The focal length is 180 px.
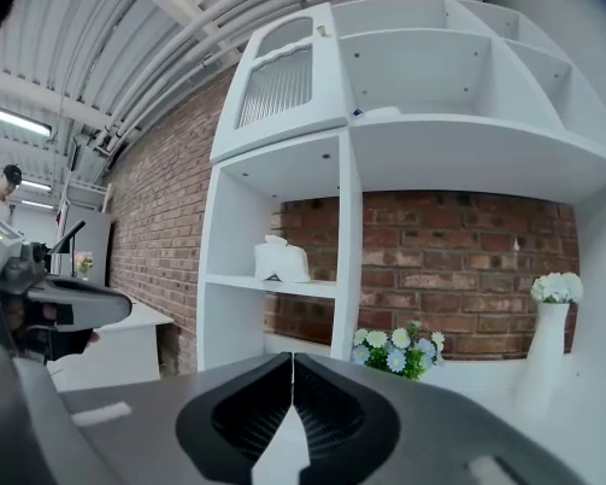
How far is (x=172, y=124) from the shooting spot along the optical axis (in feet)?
3.979

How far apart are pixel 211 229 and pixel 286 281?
0.200m

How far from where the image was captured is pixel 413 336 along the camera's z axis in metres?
0.289

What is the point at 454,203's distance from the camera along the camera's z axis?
445mm

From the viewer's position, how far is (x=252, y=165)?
0.362 metres

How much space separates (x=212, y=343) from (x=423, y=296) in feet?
1.779

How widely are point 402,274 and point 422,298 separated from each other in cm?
8.7

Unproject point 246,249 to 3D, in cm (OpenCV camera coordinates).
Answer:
(-14.3, 1.5, 44.7)

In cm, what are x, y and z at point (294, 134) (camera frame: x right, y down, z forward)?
(-1.3, -18.7, 29.6)

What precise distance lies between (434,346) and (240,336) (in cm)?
42.7

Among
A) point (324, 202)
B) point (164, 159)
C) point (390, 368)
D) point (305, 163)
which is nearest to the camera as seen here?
point (390, 368)

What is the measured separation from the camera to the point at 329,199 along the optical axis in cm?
58.7

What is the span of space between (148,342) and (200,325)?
26.13 inches

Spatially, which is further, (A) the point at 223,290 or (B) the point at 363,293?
(B) the point at 363,293

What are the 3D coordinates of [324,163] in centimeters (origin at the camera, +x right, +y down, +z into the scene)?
(4.2, -15.4, 34.4)

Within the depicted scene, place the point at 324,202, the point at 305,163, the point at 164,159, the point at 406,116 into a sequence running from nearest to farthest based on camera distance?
the point at 406,116 → the point at 305,163 → the point at 324,202 → the point at 164,159

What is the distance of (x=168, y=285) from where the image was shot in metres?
0.851

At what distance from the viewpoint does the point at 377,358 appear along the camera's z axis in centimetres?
27.6

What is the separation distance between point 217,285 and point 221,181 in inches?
8.77

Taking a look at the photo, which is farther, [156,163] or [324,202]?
[156,163]

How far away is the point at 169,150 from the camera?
1.122 metres

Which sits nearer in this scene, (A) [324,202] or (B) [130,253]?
(A) [324,202]

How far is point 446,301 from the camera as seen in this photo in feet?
1.351
